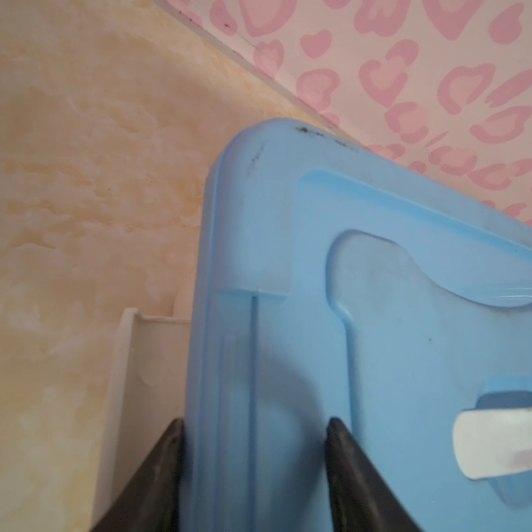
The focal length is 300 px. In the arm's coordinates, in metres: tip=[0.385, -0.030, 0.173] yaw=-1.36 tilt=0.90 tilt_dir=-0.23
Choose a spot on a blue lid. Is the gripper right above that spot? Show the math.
Blue lid: pixel (390, 309)
Going straight down, the gripper lands at: (251, 437)
Error right in the image ~ 0.062 m
Error up in the image ~ 0.041 m
Image right, in the arm's axes = (cos(yaw), sin(yaw)) = (cos(-1.36), sin(-1.36)) = (0.209, -0.978)
Image up, in the arm's axes = (-sin(yaw), cos(yaw)) = (0.978, 0.209)
Move = error right * image right + error up * image up = 0.062 * (0.209, -0.978) + 0.041 * (0.978, 0.209) = (0.053, -0.052) m
New position = tip + move = (0.385, -0.030) + (0.053, -0.052) = (0.438, -0.082) m
Length of the move = sqrt(0.053**2 + (-0.052)**2) = 0.074 m
Lined up (within 0.02 m)? 0.074 >= 0.02, so no
